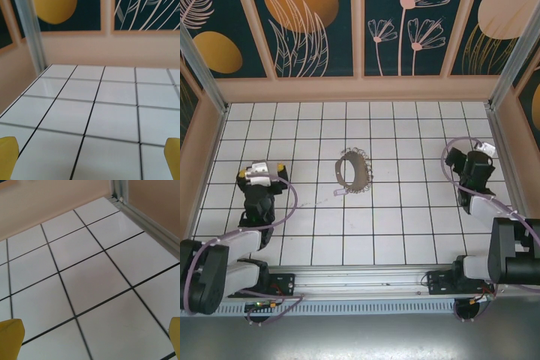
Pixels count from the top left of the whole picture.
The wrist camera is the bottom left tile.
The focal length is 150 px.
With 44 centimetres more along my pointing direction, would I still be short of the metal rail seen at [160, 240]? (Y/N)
N.

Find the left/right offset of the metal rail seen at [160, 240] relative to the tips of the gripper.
12.9 centimetres to the right, roughly.

